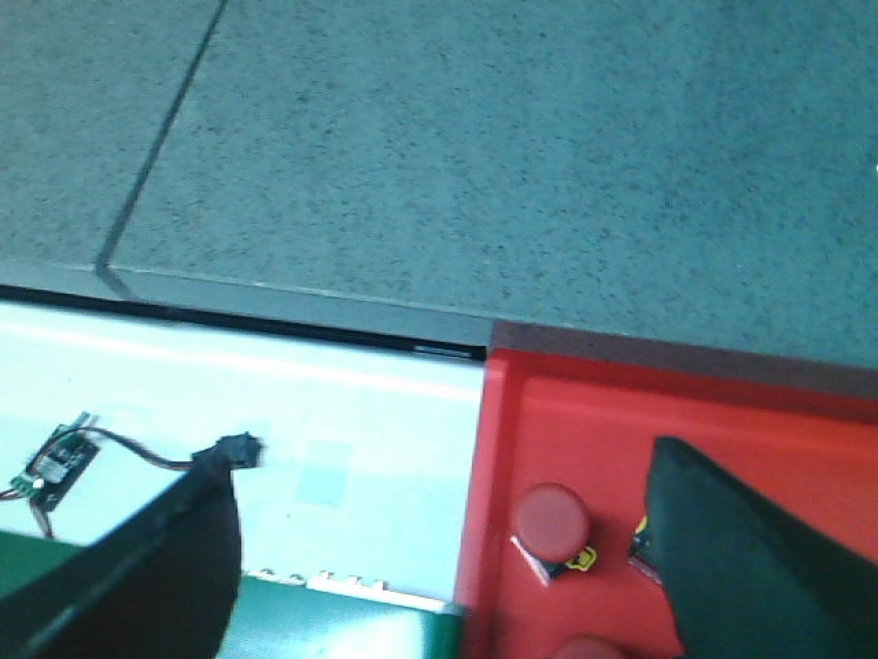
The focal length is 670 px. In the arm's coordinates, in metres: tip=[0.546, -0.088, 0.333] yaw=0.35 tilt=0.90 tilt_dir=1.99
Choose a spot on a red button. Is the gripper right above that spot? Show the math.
Red button: pixel (550, 518)
Where the gripper would land: (497, 634)
Offset right in the image ≈ 0.029 m
Offset up in the image ≈ 0.053 m
Image right, in the arm's axes = (cos(yaw), sin(yaw)) = (cos(0.35), sin(0.35)) = (0.939, 0.343)
Image up, in the arm's axes = (-sin(yaw), cos(yaw)) = (-0.343, 0.939)
Move = offset right · image right + offset up · image up = 0.029 · (0.939, 0.343) + 0.053 · (-0.343, 0.939) = (0.009, 0.060) m
Target = tip + move = (0.546, -0.088) + (0.009, 0.060) = (0.555, -0.028) m
Length of the move = √(0.009² + 0.060²) = 0.061 m
Lined up (within 0.02 m)? 0.061 ≥ 0.02, so no
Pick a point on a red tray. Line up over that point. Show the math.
Red tray: pixel (578, 424)
Where the gripper would land: (497, 634)
Offset right in the image ≈ 0.056 m
Offset up in the image ≈ 0.128 m
Image right, in the arm's axes = (cos(yaw), sin(yaw)) = (cos(0.35), sin(0.35)) = (0.939, 0.343)
Image up, in the arm's axes = (-sin(yaw), cos(yaw)) = (-0.343, 0.939)
Move = offset right · image right + offset up · image up = 0.056 · (0.939, 0.343) + 0.128 · (-0.343, 0.939) = (0.009, 0.139) m
Target = tip + move = (0.546, -0.088) + (0.009, 0.139) = (0.555, 0.051) m
Length of the move = √(0.009² + 0.139²) = 0.139 m
Already lined up (within 0.02 m)? 0.139 ≥ 0.02, so no
